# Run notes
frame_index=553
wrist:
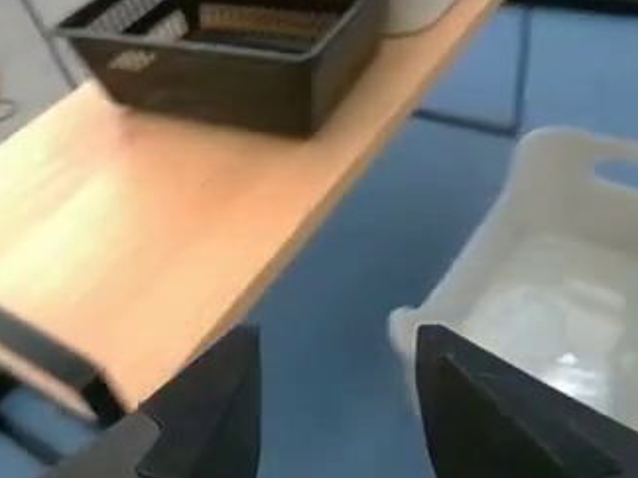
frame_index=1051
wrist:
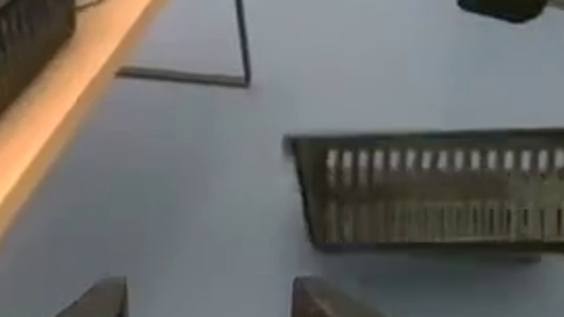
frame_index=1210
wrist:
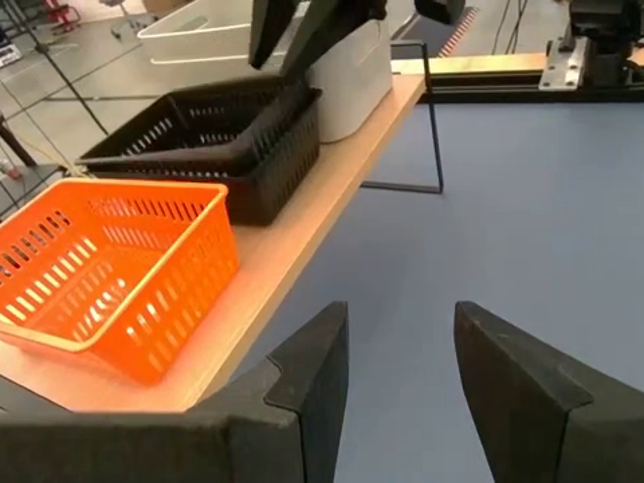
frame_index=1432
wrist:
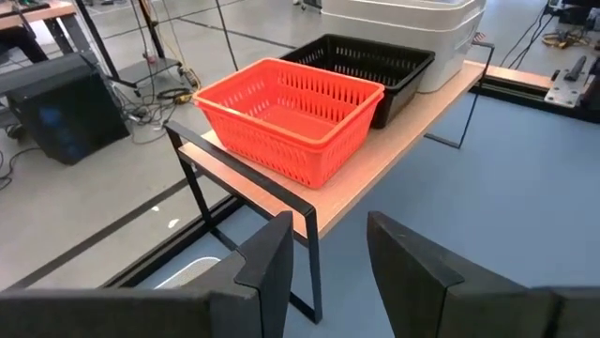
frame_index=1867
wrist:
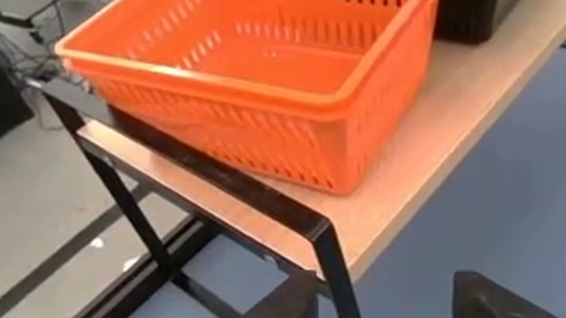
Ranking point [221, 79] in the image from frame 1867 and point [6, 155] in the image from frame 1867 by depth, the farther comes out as point [6, 155] in the image from frame 1867.
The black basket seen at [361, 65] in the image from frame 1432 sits 41.3 cm from the camera.
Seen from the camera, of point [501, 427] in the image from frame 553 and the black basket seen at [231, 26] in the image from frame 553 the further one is the black basket seen at [231, 26] in the image from frame 553.
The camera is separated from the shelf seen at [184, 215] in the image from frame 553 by 28.2 cm.
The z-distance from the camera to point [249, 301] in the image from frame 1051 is 38.5 cm.
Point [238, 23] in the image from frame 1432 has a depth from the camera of 439.1 cm.
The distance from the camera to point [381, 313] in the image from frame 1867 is 36.2 cm.
